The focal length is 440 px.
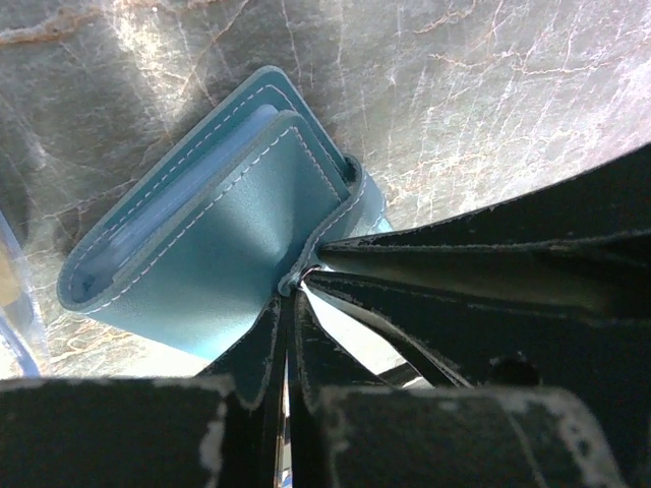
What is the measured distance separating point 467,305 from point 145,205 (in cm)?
7.8

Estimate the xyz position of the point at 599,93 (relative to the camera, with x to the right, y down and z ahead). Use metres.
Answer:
(0.125, -0.069, 0.211)

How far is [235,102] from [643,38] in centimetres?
19.5

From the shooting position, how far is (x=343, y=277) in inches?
4.82

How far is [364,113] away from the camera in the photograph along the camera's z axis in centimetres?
13.6

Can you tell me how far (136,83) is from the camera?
0.093 metres

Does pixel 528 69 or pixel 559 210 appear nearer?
pixel 559 210

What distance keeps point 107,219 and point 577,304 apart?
100 millimetres

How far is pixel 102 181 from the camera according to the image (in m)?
0.101

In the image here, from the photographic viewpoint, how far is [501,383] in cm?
7.1

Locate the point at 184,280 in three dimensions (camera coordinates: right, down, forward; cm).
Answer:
(-3.9, 1.0, 11.8)

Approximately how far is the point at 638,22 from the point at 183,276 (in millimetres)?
209

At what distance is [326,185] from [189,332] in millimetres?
61

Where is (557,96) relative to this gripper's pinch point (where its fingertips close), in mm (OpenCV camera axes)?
(111, -81, 44)

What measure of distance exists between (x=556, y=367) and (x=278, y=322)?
0.213 ft

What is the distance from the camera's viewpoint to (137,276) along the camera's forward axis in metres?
0.106

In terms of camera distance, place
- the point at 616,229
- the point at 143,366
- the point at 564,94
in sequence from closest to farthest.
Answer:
the point at 616,229 → the point at 143,366 → the point at 564,94

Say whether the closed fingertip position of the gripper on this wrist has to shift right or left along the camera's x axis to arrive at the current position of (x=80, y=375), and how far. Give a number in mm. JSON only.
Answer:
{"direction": "left", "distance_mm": 67}

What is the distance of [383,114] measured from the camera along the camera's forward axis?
0.464ft

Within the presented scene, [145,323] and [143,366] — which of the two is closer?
[145,323]

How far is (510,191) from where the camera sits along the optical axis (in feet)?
0.738

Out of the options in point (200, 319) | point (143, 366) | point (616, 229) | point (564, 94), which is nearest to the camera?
point (616, 229)

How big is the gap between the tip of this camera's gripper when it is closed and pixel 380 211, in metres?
0.044

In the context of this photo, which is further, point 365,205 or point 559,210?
point 365,205

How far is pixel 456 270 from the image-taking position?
0.318ft

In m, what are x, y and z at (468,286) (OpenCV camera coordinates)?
(0.030, 0.009, 0.097)

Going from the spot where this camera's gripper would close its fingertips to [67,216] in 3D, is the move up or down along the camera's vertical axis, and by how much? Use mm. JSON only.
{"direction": "up", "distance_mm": 26}
